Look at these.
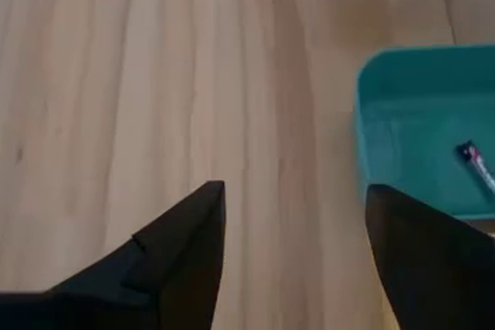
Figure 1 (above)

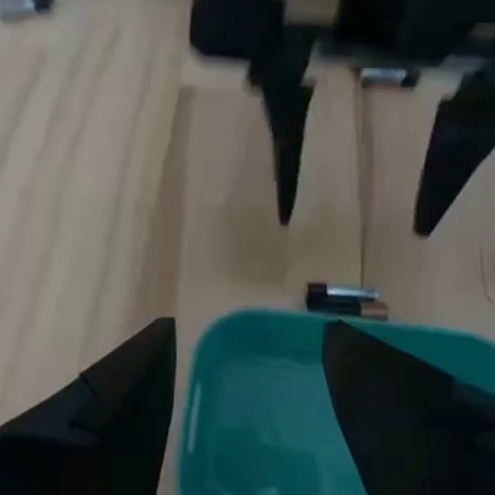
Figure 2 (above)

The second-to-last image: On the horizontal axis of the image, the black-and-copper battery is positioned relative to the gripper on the right.
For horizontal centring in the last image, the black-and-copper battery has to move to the left.
